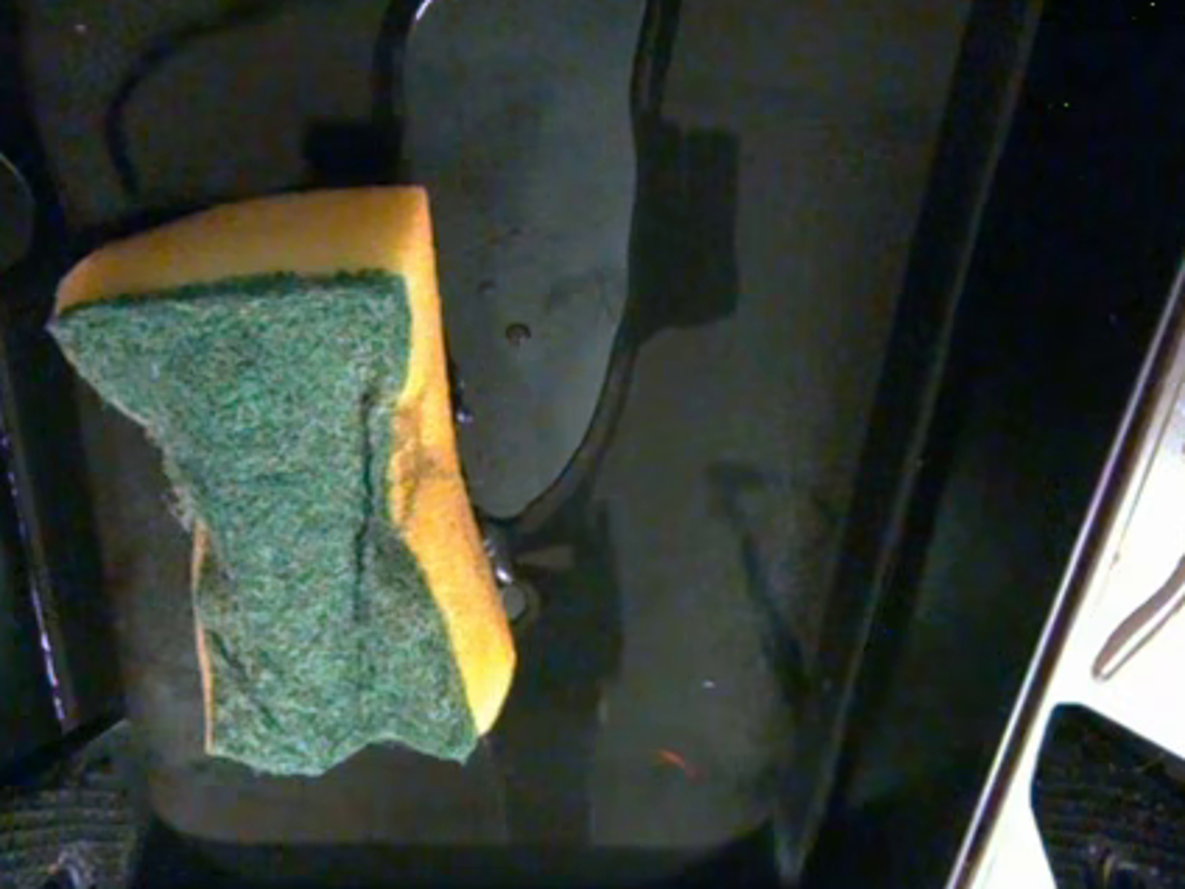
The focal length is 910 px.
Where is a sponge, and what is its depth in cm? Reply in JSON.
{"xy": [244, 325], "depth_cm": 12.5}
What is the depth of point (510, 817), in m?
0.215
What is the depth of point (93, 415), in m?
0.165
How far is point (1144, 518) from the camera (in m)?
0.188
